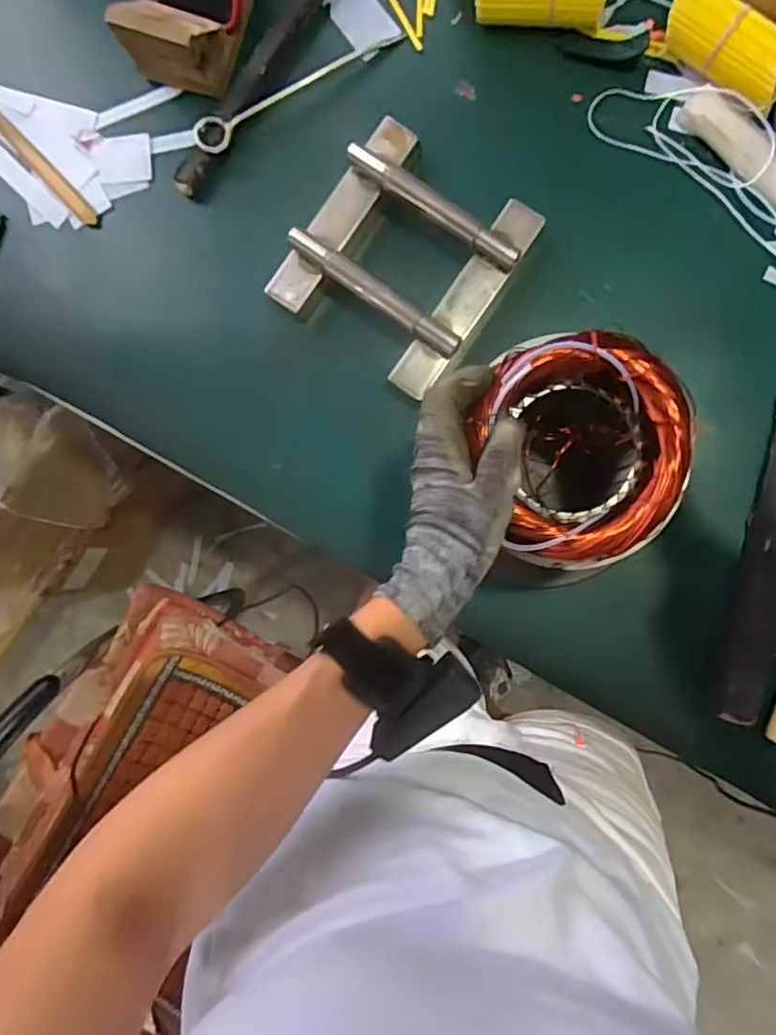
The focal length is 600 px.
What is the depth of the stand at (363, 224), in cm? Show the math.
Opposite edges: (518, 200), (396, 389)
Physical span ≈ 20.4 cm
Apparent span = √((518 − 396)² + (389 − 200)²) = 225 px
Depth = focal length × physical span / apparent span = 600 × 20.4 / 225 = 54.4 cm
